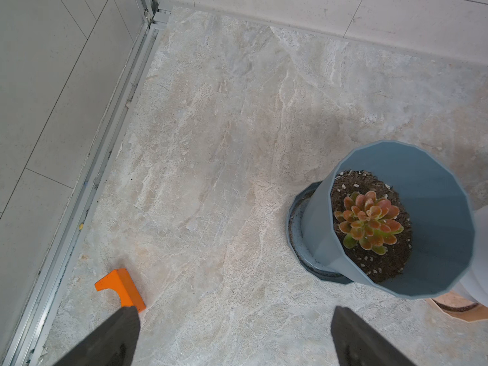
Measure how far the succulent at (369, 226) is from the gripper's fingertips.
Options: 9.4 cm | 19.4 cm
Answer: 19.4 cm
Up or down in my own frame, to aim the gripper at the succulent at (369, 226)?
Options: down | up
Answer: down
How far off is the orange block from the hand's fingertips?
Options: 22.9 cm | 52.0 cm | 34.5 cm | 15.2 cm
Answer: 22.9 cm
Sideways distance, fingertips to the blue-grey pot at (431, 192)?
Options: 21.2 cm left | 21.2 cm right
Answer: 21.2 cm right
